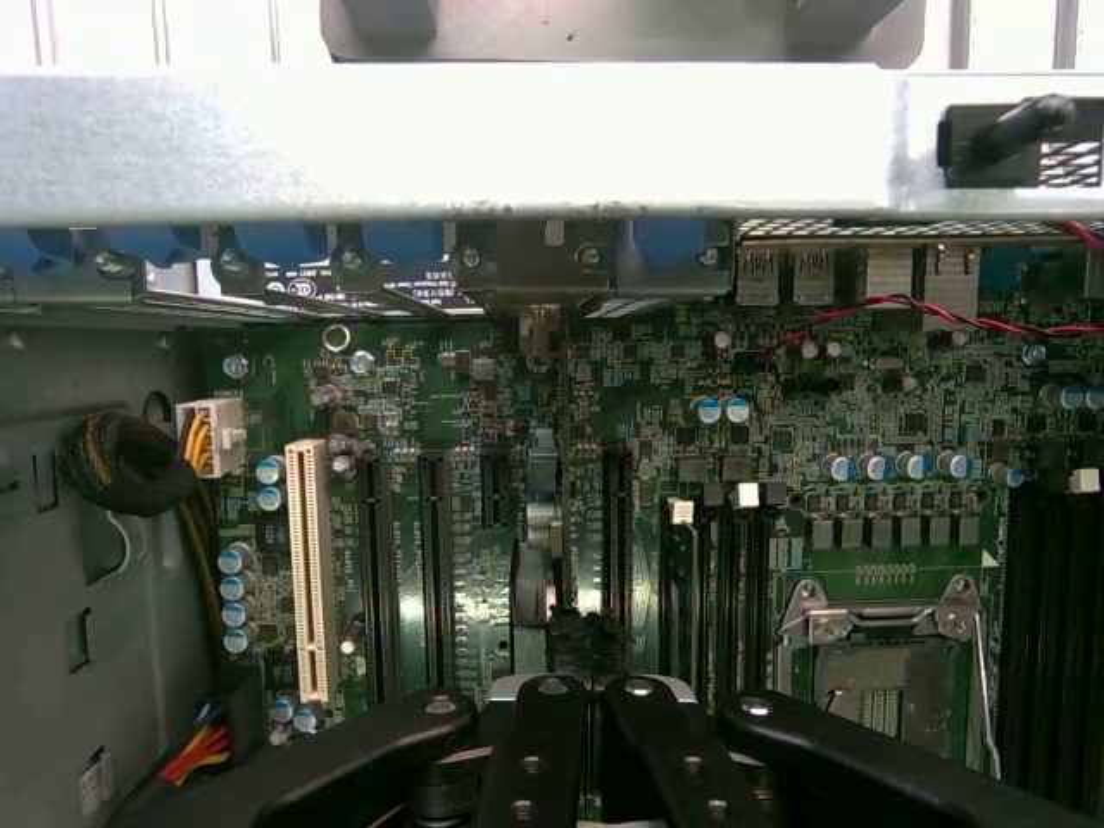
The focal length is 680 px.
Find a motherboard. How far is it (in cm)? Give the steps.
Location: (727, 509)
Edges: (220, 504), (1008, 535)
Size in pixels = √((1008 - 220)² + (535 - 504)²) = 789 px
Physical size ≈ 27.4 cm
Distance from the camera = focal length · physical size / size in pixels = 680 · 27.4 / 789 = 23.6 cm
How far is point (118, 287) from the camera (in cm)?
11.5
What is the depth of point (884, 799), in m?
0.084
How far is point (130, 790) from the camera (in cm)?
19.1
